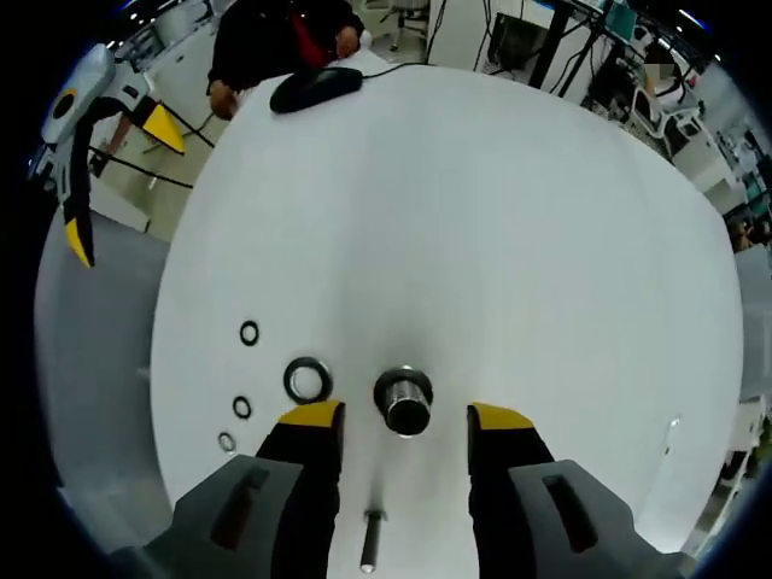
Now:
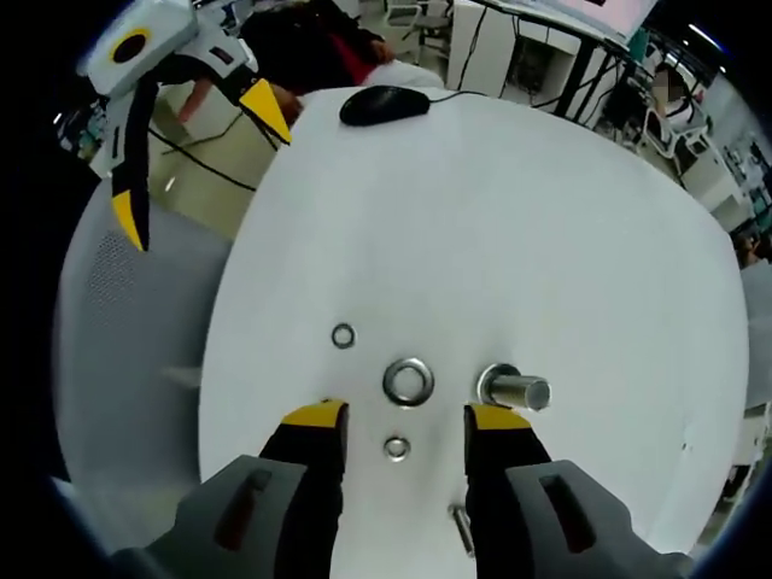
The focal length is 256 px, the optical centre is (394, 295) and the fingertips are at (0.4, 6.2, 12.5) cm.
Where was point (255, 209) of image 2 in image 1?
[190, 209]
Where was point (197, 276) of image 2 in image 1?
[145, 281]
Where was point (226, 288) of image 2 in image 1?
[165, 291]
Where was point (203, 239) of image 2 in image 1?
[146, 245]
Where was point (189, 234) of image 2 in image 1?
[135, 242]
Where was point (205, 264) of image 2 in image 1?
[151, 269]
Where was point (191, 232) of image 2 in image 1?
[136, 239]
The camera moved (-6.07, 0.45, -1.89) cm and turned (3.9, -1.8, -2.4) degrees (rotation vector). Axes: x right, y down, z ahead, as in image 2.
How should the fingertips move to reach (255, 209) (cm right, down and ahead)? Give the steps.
In image 1: (190, 209)
Lens distortion: too large to triangulate
Estimated depth ~ 22.8 cm
Right of the camera ~ -14.5 cm
Down from the camera ~ -9.0 cm
From the fingertips = (right, down, depth) - fingertips = (-14.5, -9.0, 22.8) - (0.4, 6.2, 12.5) = (-14.9, -15.2, 10.3) cm
If I closed now, would that point be between the fingertips? no
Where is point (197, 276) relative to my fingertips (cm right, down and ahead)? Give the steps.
In image 1: (145, 281)
Lens distortion: too large to triangulate
Estimated depth ~ 20.0 cm
Right of the camera ~ -19.7 cm
Down from the camera ~ -1.9 cm
From the fingertips = (right, down, depth) - fingertips = (-19.7, -1.9, 20.0) - (0.4, 6.2, 12.5) = (-20.1, -8.1, 7.5) cm
If I closed now, would that point be between the fingertips? no
